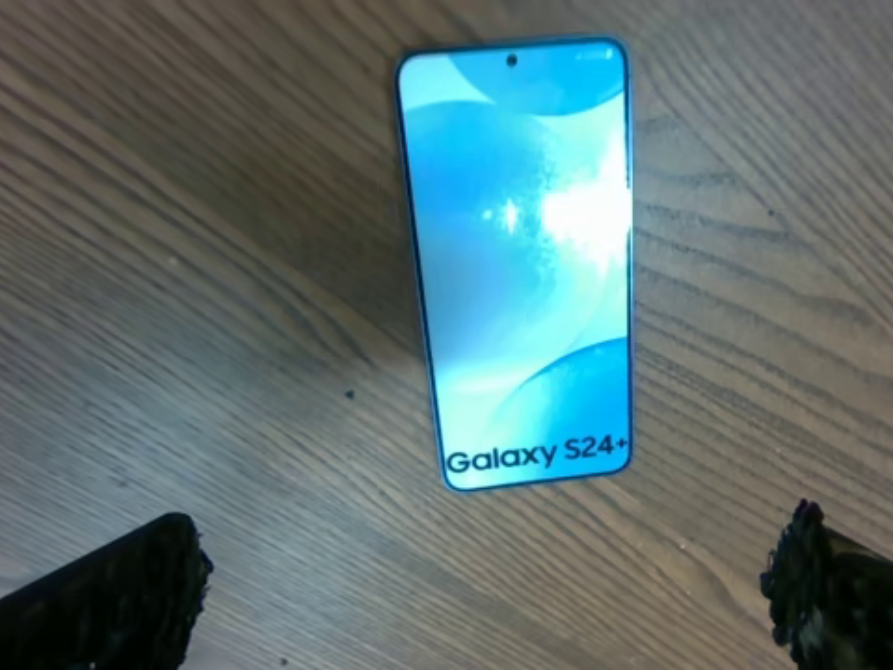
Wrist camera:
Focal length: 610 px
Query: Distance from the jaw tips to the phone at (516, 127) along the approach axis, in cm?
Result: 13.3 centimeters more.
